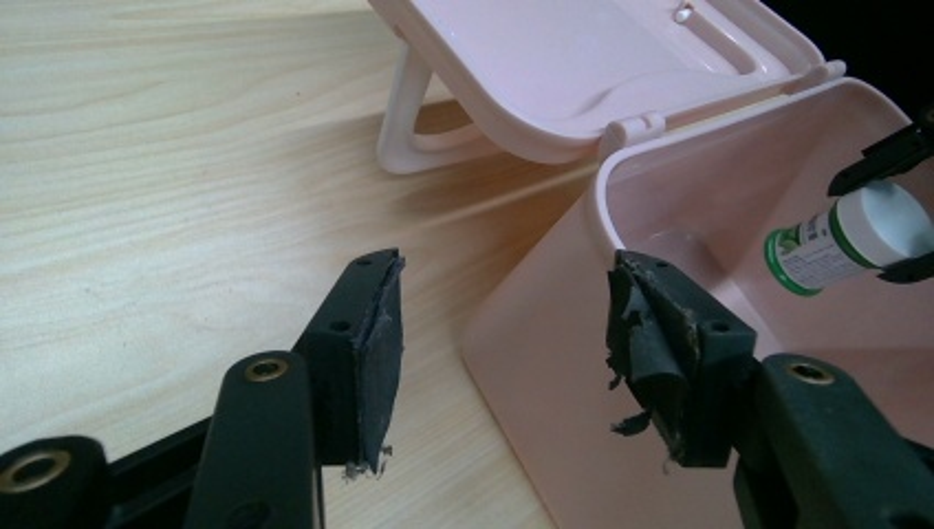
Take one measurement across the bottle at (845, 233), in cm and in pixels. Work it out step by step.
Actual size ≈ 3.2 cm
Endpoints: (835, 205), (860, 271)
Size in the image = √((860 − 835)² + (271 − 205)²) = 71 px
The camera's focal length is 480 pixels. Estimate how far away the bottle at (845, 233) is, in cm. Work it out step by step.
Distance = focal length × actual size / size in the image = 480 × 3.2 / 71 = 21.6 cm
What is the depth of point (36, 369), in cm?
17.3
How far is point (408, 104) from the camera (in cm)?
20.4
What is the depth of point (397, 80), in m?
0.194
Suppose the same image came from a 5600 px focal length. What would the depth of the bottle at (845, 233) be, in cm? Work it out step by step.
Distance = focal length × actual size / size in the image = 5600 × 3.2 / 71 = 252.4 cm
